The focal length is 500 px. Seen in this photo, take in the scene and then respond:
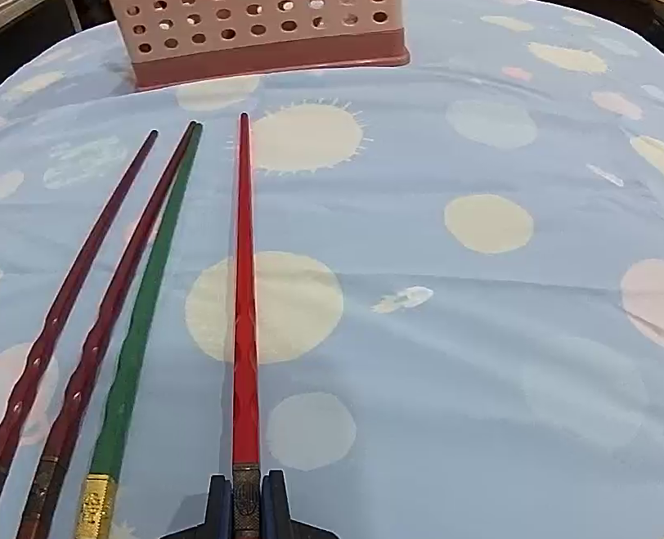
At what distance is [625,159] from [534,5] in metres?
0.34

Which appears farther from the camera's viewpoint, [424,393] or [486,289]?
[486,289]

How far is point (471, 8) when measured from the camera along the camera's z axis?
1.402ft

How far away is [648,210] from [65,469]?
249mm

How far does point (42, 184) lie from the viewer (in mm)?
246

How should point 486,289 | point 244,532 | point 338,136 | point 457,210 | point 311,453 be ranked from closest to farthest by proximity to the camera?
point 244,532 < point 311,453 < point 486,289 < point 457,210 < point 338,136

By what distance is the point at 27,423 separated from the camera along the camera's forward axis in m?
0.14

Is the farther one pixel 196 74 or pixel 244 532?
pixel 196 74

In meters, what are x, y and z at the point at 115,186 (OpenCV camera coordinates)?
(-0.103, -0.044, 0.231)

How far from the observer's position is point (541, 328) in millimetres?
153

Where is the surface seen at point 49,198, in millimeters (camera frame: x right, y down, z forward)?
(-144, -43, 234)

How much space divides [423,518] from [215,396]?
0.07 meters

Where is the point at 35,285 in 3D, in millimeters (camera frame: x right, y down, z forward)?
(-122, 2, 186)

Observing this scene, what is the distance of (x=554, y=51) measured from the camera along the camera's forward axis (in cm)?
34.3

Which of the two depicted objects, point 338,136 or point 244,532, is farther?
point 338,136

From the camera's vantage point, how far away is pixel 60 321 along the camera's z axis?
0.548 feet

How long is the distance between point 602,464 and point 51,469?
158 mm

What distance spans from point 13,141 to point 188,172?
17.1 cm

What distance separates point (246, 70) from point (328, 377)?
0.24 metres

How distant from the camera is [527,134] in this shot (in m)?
0.24

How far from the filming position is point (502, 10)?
1.422ft

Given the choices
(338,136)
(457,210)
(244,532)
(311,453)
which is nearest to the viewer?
(244,532)

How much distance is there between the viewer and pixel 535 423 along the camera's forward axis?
0.426 feet
